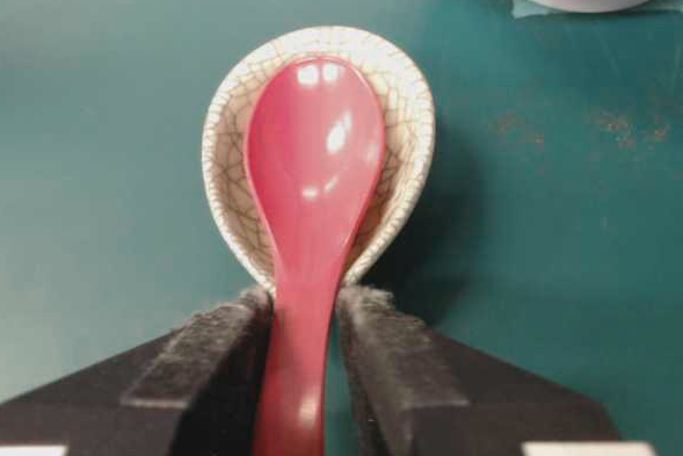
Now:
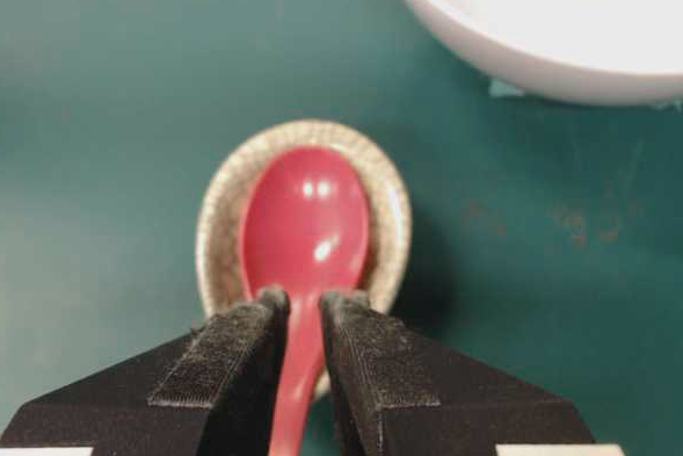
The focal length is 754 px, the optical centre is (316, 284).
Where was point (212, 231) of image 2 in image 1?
[218, 139]
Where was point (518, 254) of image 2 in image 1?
[557, 161]
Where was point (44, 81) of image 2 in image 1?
[48, 37]
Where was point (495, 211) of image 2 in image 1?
[528, 121]
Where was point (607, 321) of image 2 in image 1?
[664, 221]
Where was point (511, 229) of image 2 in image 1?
[547, 137]
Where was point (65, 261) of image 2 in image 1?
[64, 200]
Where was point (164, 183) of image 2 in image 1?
[169, 120]
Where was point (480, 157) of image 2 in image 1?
[507, 71]
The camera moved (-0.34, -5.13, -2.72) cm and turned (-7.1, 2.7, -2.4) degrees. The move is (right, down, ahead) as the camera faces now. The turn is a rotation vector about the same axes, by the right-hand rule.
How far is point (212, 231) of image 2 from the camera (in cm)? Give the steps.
Same point in image 1: (218, 139)
Lens distortion: small
Without the rotation = (218, 139) rotated by (7.1, -2.7, 2.4) degrees = (186, 33)
Parallax in y = 33 - 231 = -198 px
Pixels from centre = 33 - 284 = -251 px
Depth = (focal length * move down - pixels from centre * move ahead) / parallax = (754 * (-5.13) - (-251) * (-2.72)) / (-198) = (-3868.02 - 682.72) / (-198) = -4550.74 / (-198) = 23.0 cm
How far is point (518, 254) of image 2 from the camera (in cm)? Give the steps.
Same point in image 1: (557, 161)
Lens distortion: small
Without the rotation = (557, 161) rotated by (7.1, -2.7, 2.4) degrees = (531, 75)
Parallax in y = 75 - 254 = -179 px
Pixels from centre = 75 - 284 = -209 px
Depth = (focal length * move down - pixels from centre * move ahead) / parallax = (754 * (-5.13) - (-209) * (-2.72)) / (-179) = (-3868.02 - 568.48) / (-179) = -4436.5 / (-179) = 24.8 cm
